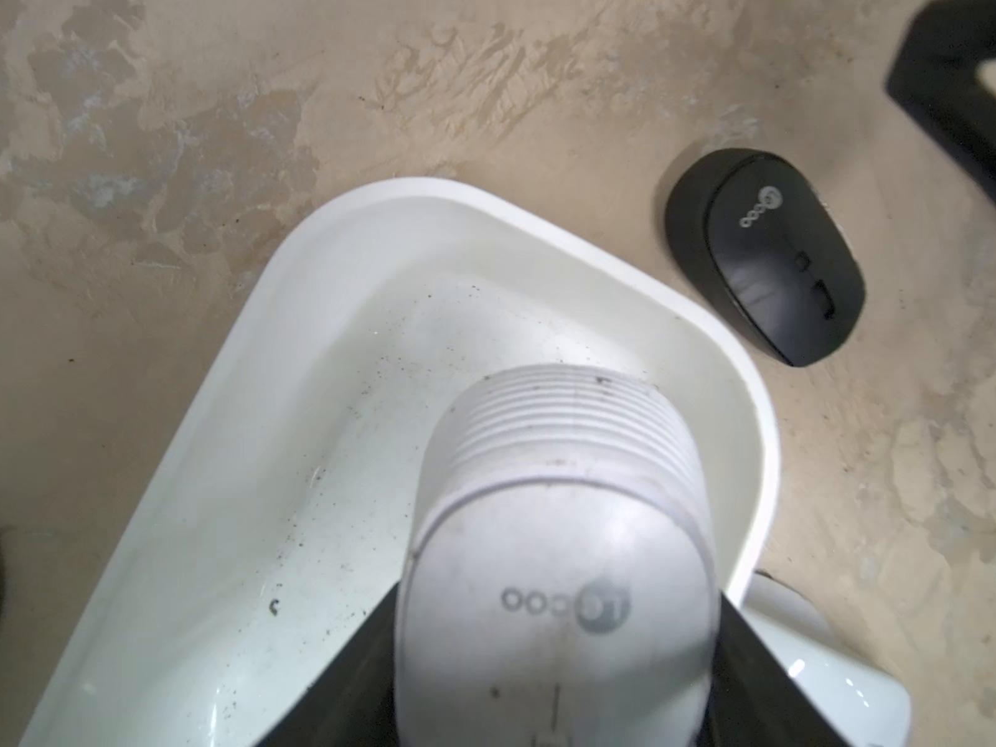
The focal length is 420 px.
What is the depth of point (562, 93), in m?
0.184
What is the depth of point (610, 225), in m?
0.184
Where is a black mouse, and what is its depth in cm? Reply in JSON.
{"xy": [759, 250], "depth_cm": 16.2}
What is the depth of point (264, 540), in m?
0.166
